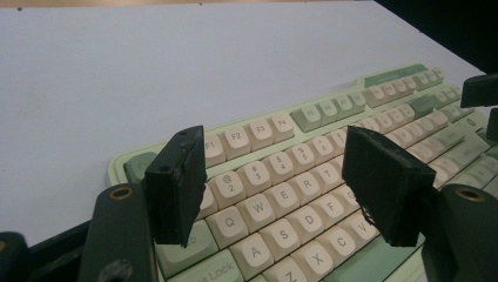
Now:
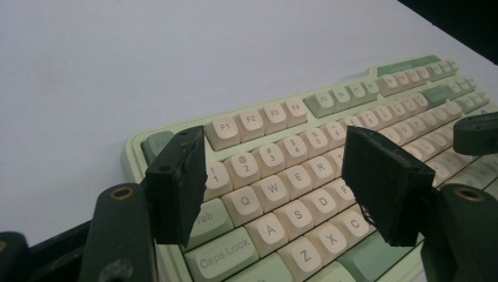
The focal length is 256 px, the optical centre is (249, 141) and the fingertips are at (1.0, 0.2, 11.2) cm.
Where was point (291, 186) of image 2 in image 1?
[277, 204]
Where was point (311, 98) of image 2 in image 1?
[298, 112]
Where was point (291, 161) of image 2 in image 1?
[277, 178]
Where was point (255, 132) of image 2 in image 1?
[240, 149]
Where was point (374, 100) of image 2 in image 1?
[361, 112]
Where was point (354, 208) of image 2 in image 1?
[341, 225]
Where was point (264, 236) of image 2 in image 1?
[249, 259]
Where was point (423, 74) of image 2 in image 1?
[409, 84]
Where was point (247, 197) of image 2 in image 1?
[231, 219]
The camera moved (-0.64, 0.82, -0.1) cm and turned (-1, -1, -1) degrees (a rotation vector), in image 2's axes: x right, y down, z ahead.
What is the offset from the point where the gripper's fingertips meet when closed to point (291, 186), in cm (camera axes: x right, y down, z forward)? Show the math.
In image 1: (277, 204)
Lens distortion: small
With the camera's turn undone = (277, 204) rotated by (1, 1, 1) degrees = (280, 200)
Disparity in y = 200 − 186 = 14 px
Pixels from centre = 200 − 141 = 59 px
Depth = (focal length × move down − pixels from centre × move ahead) ÷ disparity = (256 × 0.82 − 59 × (-0.1)) ÷ 14 = (209.92 − (-5.9)) ÷ 14 = 215.82 ÷ 14 = 15.4 cm
Right of the camera = (x − centre x) × depth ÷ focal length = (291 − 249) × 15.4 ÷ 256 = 2.5 cm
Down from the camera = (y − centre y) × depth ÷ focal length = (186 − 141) × 15.4 ÷ 256 = 2.7 cm
From the fingertips = (right, down, depth) − fingertips = (2.5, 2.7, 15.4) − (1.0, 0.2, 11.2) = (1.5, 2.5, 4.2) cm
If I closed now, would that point be between the fingertips? no
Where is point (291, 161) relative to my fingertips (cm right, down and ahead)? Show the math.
In image 1: (277, 178)
Lens distortion: small
With the camera's turn undone = (277, 178) rotated by (1, 1, 1) degrees = (281, 174)
Disparity in y = 174 − 161 = 13 px
Pixels from centre = 174 − 141 = 33 px
Depth = (focal length × move down − pixels from centre × move ahead) ÷ disparity = (256 × 0.82 − 33 × (-0.1)) ÷ 13 = (209.92 − (-3.3)) ÷ 13 = 213.22 ÷ 13 = 16.4 cm
Right of the camera = (x − centre x) × depth ÷ focal length = (291 − 249) × 16.4 ÷ 256 = 2.7 cm
Down from the camera = (y − centre y) × depth ÷ focal length = (161 − 141) × 16.4 ÷ 256 = 1.3 cm
From the fingertips = (right, down, depth) − fingertips = (2.7, 1.3, 16.4) − (1.0, 0.2, 11.2) = (1.7, 1.1, 5.2) cm
If I closed now, would that point be between the fingertips? no
